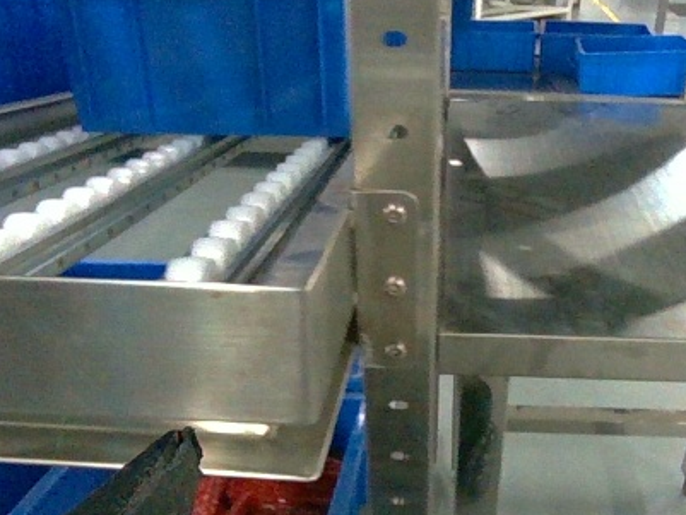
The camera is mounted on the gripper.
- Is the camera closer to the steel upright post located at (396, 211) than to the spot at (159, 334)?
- no
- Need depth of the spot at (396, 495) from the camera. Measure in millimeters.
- Approximately 527 mm.
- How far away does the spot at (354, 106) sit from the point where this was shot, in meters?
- That's 0.377 m.
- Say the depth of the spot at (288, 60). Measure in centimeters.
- The depth is 74.0 cm.
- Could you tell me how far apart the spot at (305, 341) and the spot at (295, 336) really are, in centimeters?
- Approximately 0.6 cm.
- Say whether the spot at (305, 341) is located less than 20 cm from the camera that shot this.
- no
